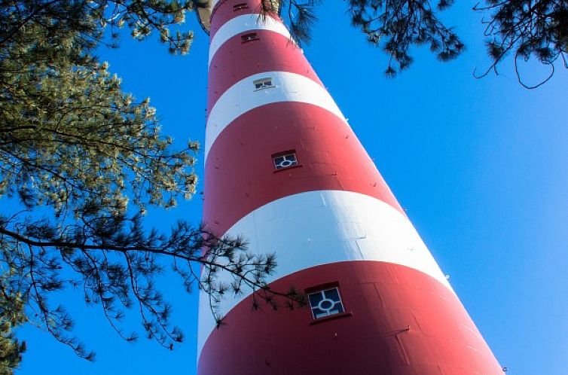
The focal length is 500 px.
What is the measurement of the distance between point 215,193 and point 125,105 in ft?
8.90

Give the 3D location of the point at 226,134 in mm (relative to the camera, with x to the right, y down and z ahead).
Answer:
(-1225, -1129, 10688)

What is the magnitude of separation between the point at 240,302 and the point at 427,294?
2544 mm

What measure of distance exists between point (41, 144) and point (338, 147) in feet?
17.1

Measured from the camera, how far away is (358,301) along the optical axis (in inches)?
249

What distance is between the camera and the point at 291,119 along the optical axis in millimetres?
9992

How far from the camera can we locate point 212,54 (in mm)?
15500

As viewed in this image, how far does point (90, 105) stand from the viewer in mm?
6934

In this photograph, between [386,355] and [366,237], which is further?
[366,237]

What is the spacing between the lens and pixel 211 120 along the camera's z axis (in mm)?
12031

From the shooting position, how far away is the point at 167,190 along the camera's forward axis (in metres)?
7.65

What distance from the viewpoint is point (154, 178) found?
295 inches

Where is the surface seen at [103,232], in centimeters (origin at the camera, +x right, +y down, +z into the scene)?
(-157, 39, 438)

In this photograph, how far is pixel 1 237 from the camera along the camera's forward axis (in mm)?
5559

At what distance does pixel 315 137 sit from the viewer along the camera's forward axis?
946 cm

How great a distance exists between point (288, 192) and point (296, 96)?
341 centimetres

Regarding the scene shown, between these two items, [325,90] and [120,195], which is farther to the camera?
[325,90]

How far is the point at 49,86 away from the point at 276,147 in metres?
4.06

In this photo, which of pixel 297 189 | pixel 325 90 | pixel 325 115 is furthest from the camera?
pixel 325 90

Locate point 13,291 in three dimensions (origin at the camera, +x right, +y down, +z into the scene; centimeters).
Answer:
(-278, 107, 517)

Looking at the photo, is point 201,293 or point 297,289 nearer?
point 297,289

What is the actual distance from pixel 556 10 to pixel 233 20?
12.1m

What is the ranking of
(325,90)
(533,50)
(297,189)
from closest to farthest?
(533,50)
(297,189)
(325,90)
